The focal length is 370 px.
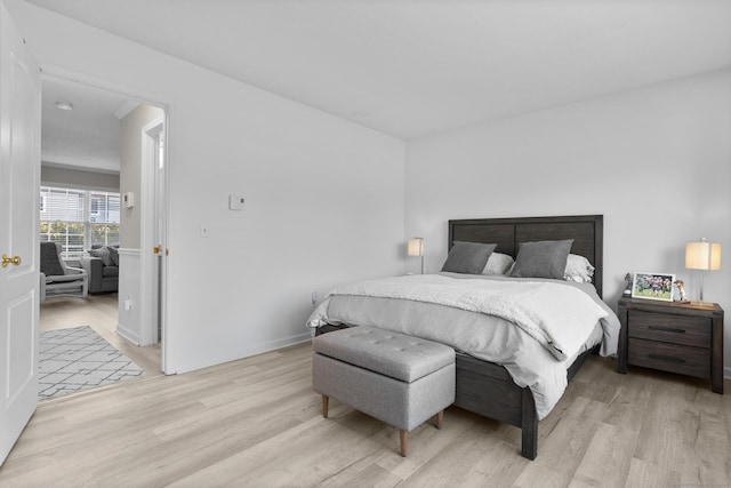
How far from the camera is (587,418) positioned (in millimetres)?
2223

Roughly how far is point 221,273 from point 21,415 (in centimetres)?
151

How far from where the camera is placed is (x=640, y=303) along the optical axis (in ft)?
9.66

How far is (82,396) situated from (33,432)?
19.6 inches

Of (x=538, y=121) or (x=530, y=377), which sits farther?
(x=538, y=121)

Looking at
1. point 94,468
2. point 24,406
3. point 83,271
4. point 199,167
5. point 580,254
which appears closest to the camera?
point 94,468

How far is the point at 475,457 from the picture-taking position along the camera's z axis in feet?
5.97

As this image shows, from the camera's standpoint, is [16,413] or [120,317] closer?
[16,413]

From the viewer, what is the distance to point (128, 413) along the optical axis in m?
2.26

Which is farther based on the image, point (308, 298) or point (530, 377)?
point (308, 298)

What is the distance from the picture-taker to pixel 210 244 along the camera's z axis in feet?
10.2

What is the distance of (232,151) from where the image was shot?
3.24m

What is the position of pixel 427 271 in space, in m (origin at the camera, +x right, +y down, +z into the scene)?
(0.82, 0.36, 4.91)

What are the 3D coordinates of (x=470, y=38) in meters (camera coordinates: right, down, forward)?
(0.72, -1.41, 2.56)

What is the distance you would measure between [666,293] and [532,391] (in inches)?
82.4

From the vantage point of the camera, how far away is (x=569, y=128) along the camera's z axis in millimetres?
3750

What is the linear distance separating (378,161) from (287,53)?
7.04ft

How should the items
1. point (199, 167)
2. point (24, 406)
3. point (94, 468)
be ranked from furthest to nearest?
point (199, 167)
point (24, 406)
point (94, 468)

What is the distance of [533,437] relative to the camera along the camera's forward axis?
1799 mm

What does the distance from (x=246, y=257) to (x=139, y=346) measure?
142 cm

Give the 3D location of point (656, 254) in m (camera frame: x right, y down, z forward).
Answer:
(2.55, 0.09, 3.26)

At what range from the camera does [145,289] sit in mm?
3600

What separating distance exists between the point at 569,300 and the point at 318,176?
2623 millimetres
